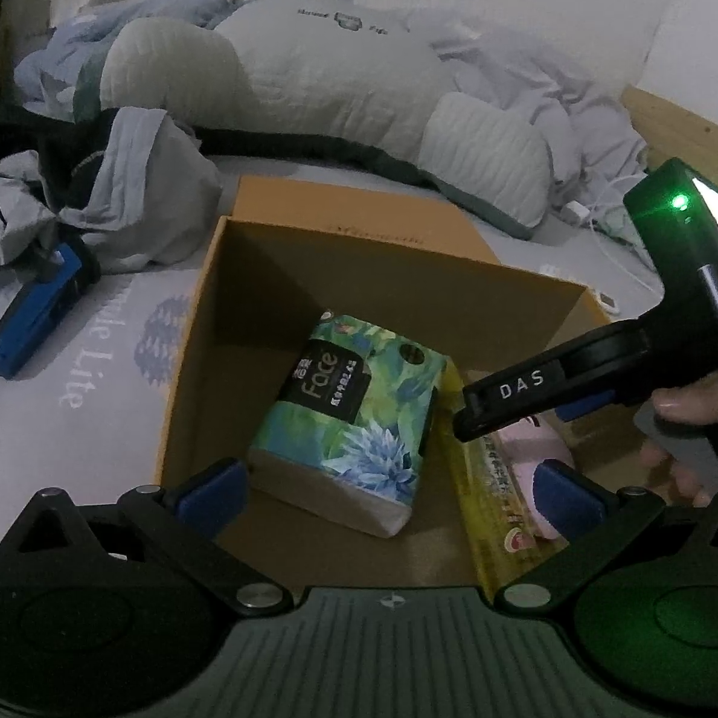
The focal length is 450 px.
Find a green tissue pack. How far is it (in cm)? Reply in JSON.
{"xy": [340, 444], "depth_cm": 24.3}
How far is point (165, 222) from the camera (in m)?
0.374
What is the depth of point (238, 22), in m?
0.523
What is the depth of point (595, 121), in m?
1.009
